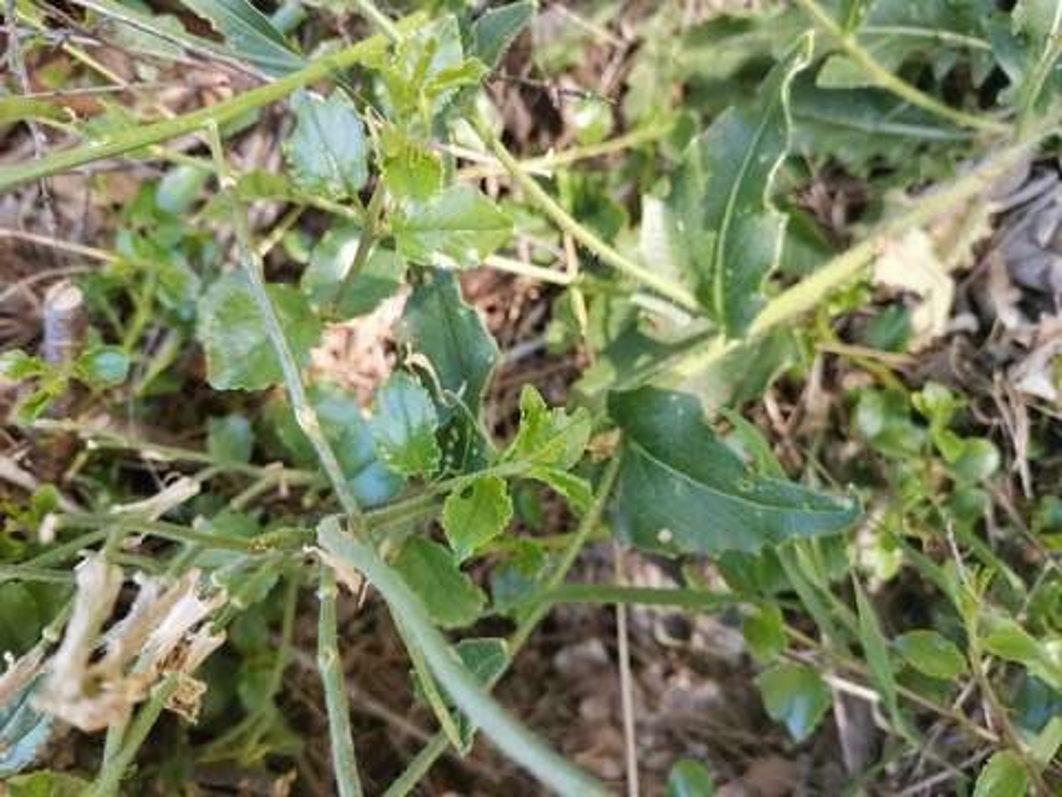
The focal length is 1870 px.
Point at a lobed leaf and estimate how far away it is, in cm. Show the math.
Location: (737, 200)
Endpoints: (713, 319), (804, 36)
Size in pixels = √((804 − 713)² + (319 − 36)²) = 297 px
Actual size ≈ 6.3 cm
Depth = focal length × actual size / size in pixels = 1870 × 6.3 / 297 = 39.7 cm
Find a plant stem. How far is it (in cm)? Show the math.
Location: (279, 342)
Endpoints: (209, 120), (355, 519)
Size in pixels = √((355 − 209)² + (519 − 120)²) = 425 px
Actual size ≈ 7.6 cm
Depth = focal length × actual size / size in pixels = 1870 × 7.6 / 425 = 33.4 cm
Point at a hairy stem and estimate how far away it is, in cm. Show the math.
Location: (585, 231)
Endpoints: (479, 131), (695, 311)
Size in pixels = √((695 − 479)² + (311 − 131)²) = 281 px
Actual size ≈ 5.7 cm
Depth = focal length × actual size / size in pixels = 1870 × 5.7 / 281 = 37.9 cm
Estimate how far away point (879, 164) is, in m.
0.461
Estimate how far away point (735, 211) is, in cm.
39.7
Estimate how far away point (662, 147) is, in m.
0.459
